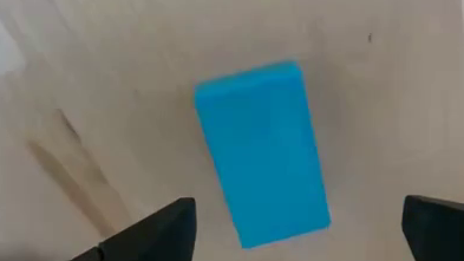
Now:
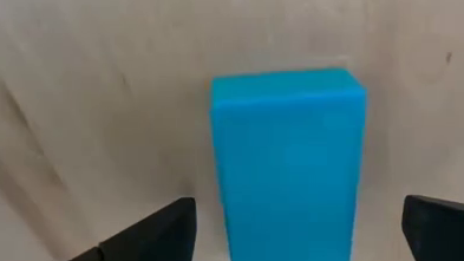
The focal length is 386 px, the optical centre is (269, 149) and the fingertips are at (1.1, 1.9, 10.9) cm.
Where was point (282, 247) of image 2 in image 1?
[270, 203]
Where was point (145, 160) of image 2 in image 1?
[162, 154]
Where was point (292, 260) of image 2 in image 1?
[280, 213]
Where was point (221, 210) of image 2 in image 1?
[219, 187]
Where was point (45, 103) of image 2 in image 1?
[88, 119]
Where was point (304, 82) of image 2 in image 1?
[260, 73]
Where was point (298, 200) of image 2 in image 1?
[271, 162]
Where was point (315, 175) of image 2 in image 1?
[279, 140]
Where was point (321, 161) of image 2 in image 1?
[280, 129]
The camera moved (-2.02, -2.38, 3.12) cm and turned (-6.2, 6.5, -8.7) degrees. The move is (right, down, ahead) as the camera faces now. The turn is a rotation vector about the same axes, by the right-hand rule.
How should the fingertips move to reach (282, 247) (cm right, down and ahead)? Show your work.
In image 1: (270, 203)
Lens distortion: small
With the camera's turn undone = (270, 203) rotated by (6.2, -6.5, 8.7) degrees = (221, 157)
Shift in y = 157 - 247 = -90 px
Pixels from centre = 157 - 149 = 8 px
Depth = (focal length * move down - pixels from centre * move ahead) / shift = (386 * (-2.38) - 8 * 3.12) / (-90) = (-918.68 - 24.96) / (-90) = -943.64 / (-90) = 10.5 cm
Right of the camera = (x - centre x) * depth / focal length = (282 - 269) * 10.5 / 386 = 0.4 cm
Down from the camera = (y - centre y) * depth / focal length = (247 - 149) * 10.5 / 386 = 2.7 cm
From the fingertips = (right, down, depth) - fingertips = (0.4, 2.7, 10.5) - (1.1, 1.9, 10.9) = (-0.7, 0.8, -0.4) cm
Would the fingertips close on that exact spot? yes
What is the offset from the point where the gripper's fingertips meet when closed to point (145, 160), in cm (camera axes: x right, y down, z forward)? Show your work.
In image 1: (162, 154)
Lens distortion: small
With the camera's turn undone = (162, 154) rotated by (6.2, -6.5, 8.7) degrees = (116, 91)
Shift in y = 91 - 160 = -69 px
Pixels from centre = 91 - 149 = -58 px
Depth = (focal length * move down - pixels from centre * move ahead) / shift = (386 * (-2.38) - (-58) * 3.12) / (-69) = (-918.68 - (-180.96)) / (-69) = -737.72 / (-69) = 10.7 cm
Right of the camera = (x - centre x) * depth / focal length = (145 - 269) * 10.7 / 386 = -3.4 cm
Down from the camera = (y - centre y) * depth / focal length = (160 - 149) * 10.7 / 386 = 0.3 cm
From the fingertips = (right, down, depth) - fingertips = (-3.4, 0.3, 10.7) - (1.1, 1.9, 10.9) = (-4.5, -1.6, -0.2) cm
Would the fingertips close on that exact spot? maybe
